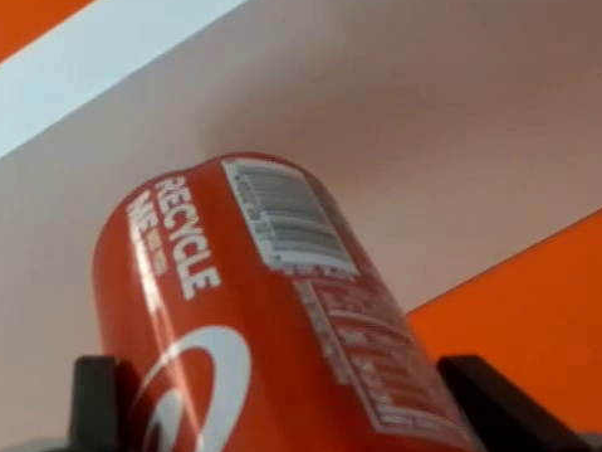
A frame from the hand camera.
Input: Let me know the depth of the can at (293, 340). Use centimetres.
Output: 14.1 centimetres
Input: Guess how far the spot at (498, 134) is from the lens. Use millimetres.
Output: 296 millimetres
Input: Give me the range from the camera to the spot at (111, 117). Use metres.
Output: 0.211 metres
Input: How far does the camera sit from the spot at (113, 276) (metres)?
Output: 0.172 metres
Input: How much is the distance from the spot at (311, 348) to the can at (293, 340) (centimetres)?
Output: 0.3 centimetres
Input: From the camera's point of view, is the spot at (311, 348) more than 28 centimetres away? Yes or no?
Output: no
